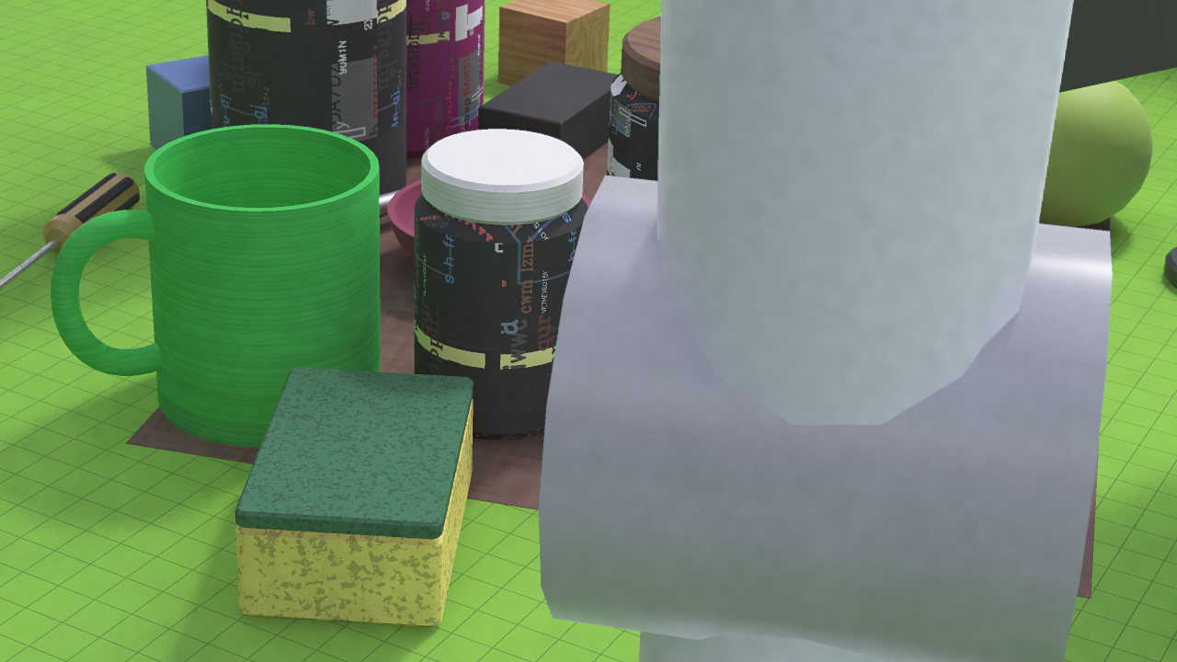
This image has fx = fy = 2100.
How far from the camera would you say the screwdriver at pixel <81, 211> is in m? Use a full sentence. Seen from the camera, the screwdriver at pixel <81, 211> lies at a depth of 0.899 m.
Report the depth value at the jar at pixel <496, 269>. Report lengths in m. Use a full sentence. The jar at pixel <496, 269> appears at a camera distance of 0.732 m.
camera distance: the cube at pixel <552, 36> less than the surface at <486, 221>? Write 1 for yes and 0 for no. 0
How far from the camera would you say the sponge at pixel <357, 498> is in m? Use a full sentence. The range from the camera to the sponge at pixel <357, 498> is 0.653 m.
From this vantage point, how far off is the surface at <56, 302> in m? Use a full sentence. From the lens, the surface at <56, 302> is about 0.741 m away.
